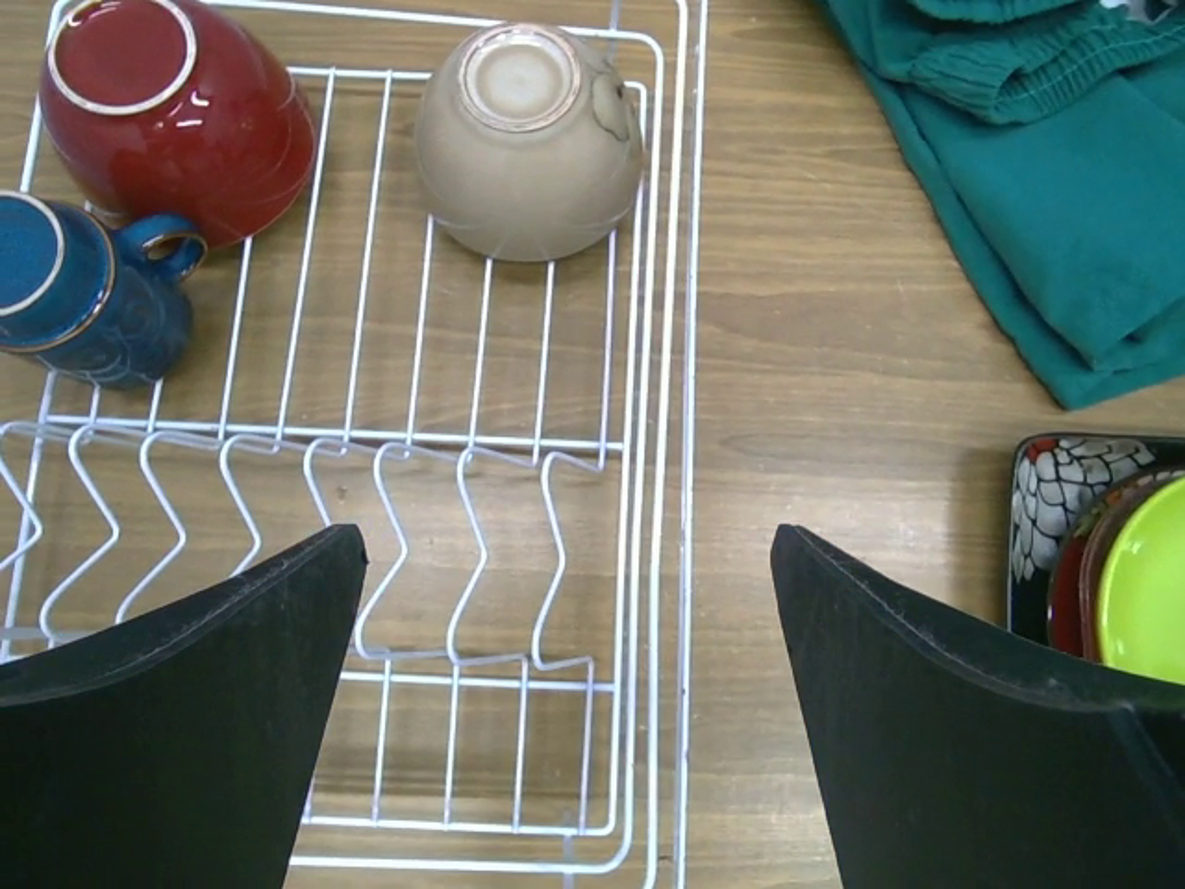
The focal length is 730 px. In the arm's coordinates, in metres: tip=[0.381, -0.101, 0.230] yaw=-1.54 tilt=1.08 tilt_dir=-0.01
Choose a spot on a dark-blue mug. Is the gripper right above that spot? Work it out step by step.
Dark-blue mug: at (97, 306)
Where the gripper would land: (554, 579)
Offset right in the picture ~ -0.183 m
Offset up in the picture ~ 0.103 m
Picture right, in the arm's axes = (cos(yaw), sin(yaw)) = (cos(-1.54), sin(-1.54)) = (0.031, -1.000)
Picture up, in the arm's axes = (-sin(yaw), cos(yaw)) = (1.000, 0.031)
Move = offset right * picture right + offset up * picture up = -0.183 * (0.031, -1.000) + 0.103 * (1.000, 0.031) = (0.097, 0.186) m
Target = tip + move = (0.381, -0.101) + (0.097, 0.186) = (0.478, 0.085) m
Length of the move = sqrt(0.097**2 + 0.186**2) = 0.210 m
Lined up (within 0.02 m)? 0.210 >= 0.02, so no
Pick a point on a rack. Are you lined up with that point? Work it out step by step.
Rack: at (491, 434)
Where the gripper would land: (554, 579)
Offset right in the picture ~ -0.033 m
Offset up in the picture ~ 0.071 m
Picture right, in the arm's axes = (cos(yaw), sin(yaw)) = (cos(-1.54), sin(-1.54)) = (0.031, -1.000)
Picture up, in the arm's axes = (-sin(yaw), cos(yaw)) = (1.000, 0.031)
Move = offset right * picture right + offset up * picture up = -0.033 * (0.031, -1.000) + 0.071 * (1.000, 0.031) = (0.070, 0.035) m
Target = tip + move = (0.381, -0.101) + (0.070, 0.035) = (0.451, -0.066) m
Length of the move = sqrt(0.070**2 + 0.035**2) = 0.078 m
Lined up (within 0.02 m)? 0.078 >= 0.02, so no
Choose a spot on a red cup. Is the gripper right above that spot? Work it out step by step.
Red cup: at (174, 115)
Where the gripper would land: (554, 579)
Offset right in the picture ~ -0.162 m
Offset up in the picture ~ 0.188 m
Picture right, in the arm's axes = (cos(yaw), sin(yaw)) = (cos(-1.54), sin(-1.54)) = (0.031, -1.000)
Picture up, in the arm's axes = (-sin(yaw), cos(yaw)) = (1.000, 0.031)
Move = offset right * picture right + offset up * picture up = -0.162 * (0.031, -1.000) + 0.188 * (1.000, 0.031) = (0.183, 0.168) m
Target = tip + move = (0.381, -0.101) + (0.183, 0.168) = (0.564, 0.067) m
Length of the move = sqrt(0.183**2 + 0.168**2) = 0.248 m
Lined up (within 0.02 m)? 0.248 >= 0.02, so no
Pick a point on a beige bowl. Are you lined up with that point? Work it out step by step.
Beige bowl: at (528, 137)
Where the gripper would land: (554, 579)
Offset right in the picture ~ -0.015 m
Offset up in the picture ~ 0.179 m
Picture right, in the arm's axes = (cos(yaw), sin(yaw)) = (cos(-1.54), sin(-1.54)) = (0.031, -1.000)
Picture up, in the arm's axes = (-sin(yaw), cos(yaw)) = (1.000, 0.031)
Move = offset right * picture right + offset up * picture up = -0.015 * (0.031, -1.000) + 0.179 * (1.000, 0.031) = (0.179, 0.021) m
Target = tip + move = (0.381, -0.101) + (0.179, 0.021) = (0.560, -0.080) m
Length of the move = sqrt(0.179**2 + 0.021**2) = 0.180 m
Lined up (within 0.02 m)? 0.180 >= 0.02, so no
